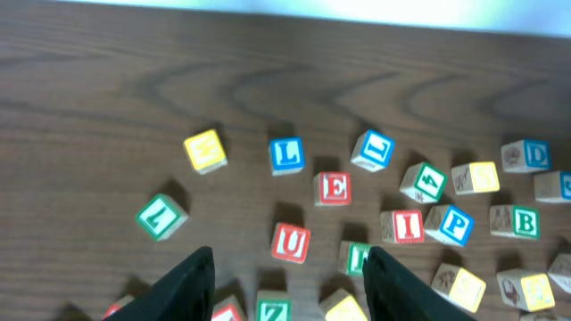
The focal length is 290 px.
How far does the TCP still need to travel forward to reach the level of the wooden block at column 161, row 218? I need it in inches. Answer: About 5.3 inches, forward only.
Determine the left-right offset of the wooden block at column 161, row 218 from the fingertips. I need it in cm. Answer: I'd say 11.0 centimeters left.
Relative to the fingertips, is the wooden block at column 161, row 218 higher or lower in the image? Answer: The wooden block at column 161, row 218 is higher in the image.
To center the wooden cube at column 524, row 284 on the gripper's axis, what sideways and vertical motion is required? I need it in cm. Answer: You'd move 23.2 centimeters right and 16.0 centimeters down.
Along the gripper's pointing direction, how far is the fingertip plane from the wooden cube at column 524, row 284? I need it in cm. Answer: 12.8 centimeters more.
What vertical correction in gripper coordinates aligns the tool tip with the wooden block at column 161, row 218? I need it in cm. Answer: Move the gripper 8.4 centimeters down.
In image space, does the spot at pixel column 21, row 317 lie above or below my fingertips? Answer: The spot at pixel column 21, row 317 appears below the fingertips in the camera image.
